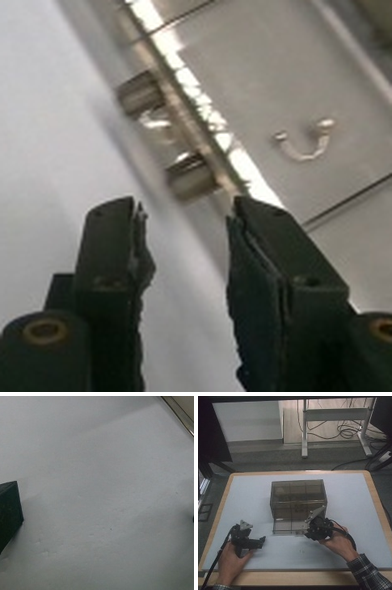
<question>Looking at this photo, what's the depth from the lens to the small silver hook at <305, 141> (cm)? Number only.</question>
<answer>15.4</answer>
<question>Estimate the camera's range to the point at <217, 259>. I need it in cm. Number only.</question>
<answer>14.3</answer>
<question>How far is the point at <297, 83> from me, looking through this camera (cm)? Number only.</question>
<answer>15.9</answer>
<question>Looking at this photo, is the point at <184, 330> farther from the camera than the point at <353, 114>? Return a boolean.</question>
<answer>false</answer>
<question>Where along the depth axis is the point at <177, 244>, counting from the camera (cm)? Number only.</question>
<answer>14.3</answer>
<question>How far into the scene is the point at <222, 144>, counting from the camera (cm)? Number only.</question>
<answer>15.2</answer>
